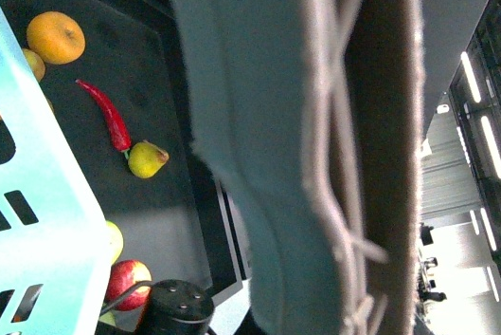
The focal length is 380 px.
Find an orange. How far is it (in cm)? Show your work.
Pixel: (56, 37)
Edges: (39, 56), (72, 19)
Apparent size = √((72 - 39)² + (56 - 19)²) = 50 px
Real size ≈ 8.0 cm
Distance from the camera = focal length · real size / apparent size = 380 · 8.0 / 50 = 60.8 cm
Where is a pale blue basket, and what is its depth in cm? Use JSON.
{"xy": [60, 253], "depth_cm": 24.1}
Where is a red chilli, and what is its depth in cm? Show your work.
Pixel: (118, 133)
Edges: (89, 84), (128, 150)
Apparent size = √((128 - 89)² + (150 - 84)²) = 77 px
Real size ≈ 13.8 cm
Distance from the camera = focal length · real size / apparent size = 380 · 13.8 / 77 = 68.1 cm
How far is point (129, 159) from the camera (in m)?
0.742
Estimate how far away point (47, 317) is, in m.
0.213
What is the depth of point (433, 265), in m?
0.086
